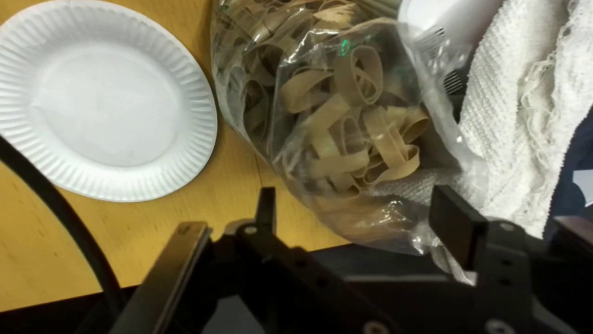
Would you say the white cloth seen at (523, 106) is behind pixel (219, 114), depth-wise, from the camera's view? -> no
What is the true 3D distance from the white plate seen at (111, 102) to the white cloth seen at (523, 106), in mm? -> 395 mm
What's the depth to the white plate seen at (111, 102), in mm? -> 359 mm
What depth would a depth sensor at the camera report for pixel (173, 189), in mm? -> 423 mm
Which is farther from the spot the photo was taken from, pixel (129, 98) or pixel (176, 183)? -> pixel (176, 183)
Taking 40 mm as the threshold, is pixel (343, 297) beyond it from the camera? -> yes
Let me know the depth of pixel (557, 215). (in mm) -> 364 mm
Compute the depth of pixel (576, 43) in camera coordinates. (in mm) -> 266 mm
